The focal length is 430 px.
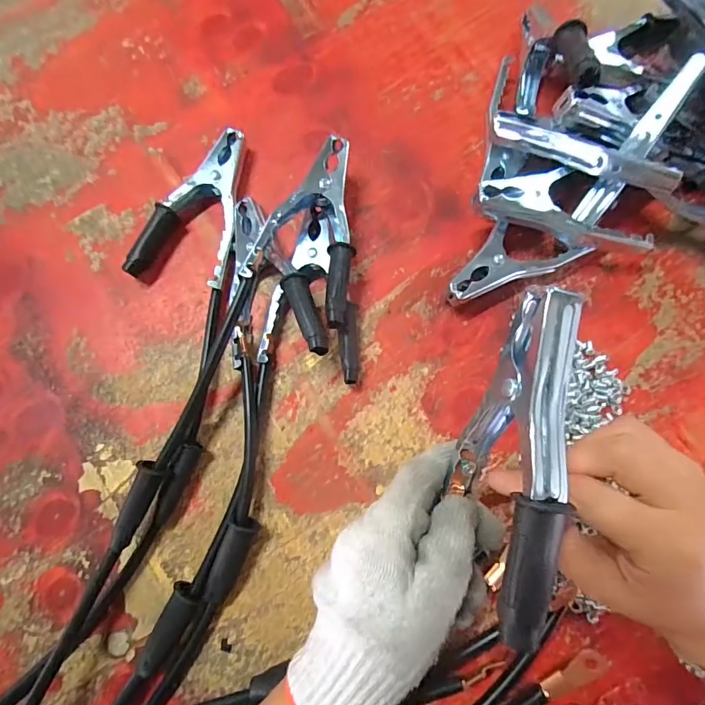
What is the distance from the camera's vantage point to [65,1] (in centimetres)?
42.8

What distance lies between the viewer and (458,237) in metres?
0.369

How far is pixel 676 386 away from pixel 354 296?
0.864 ft

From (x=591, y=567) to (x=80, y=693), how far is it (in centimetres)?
35.2

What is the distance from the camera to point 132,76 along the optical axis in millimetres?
406

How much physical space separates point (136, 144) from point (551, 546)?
0.436 meters

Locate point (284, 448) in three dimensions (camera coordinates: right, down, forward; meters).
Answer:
(-0.053, 0.076, 0.327)

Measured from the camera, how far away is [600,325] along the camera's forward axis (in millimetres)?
351

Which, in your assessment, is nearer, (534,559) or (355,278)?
(534,559)

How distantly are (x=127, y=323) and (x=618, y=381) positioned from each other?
396mm

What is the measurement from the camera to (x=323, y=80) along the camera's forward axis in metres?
0.408

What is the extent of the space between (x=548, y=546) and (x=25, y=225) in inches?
17.88

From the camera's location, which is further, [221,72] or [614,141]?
[221,72]

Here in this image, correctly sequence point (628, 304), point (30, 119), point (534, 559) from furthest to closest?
point (30, 119) → point (628, 304) → point (534, 559)

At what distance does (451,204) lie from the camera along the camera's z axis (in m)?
0.375

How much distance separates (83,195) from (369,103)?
10.43 inches

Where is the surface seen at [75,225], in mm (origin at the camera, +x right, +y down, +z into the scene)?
(-237, -107, 370)

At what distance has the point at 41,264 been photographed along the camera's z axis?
0.364 m

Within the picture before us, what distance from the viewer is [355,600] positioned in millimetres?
195

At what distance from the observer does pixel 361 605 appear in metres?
0.192

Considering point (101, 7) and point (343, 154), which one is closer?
point (343, 154)

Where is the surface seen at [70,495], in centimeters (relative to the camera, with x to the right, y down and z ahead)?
(-21.7, 11.1, 31.9)

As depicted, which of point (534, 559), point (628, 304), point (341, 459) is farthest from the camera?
point (628, 304)
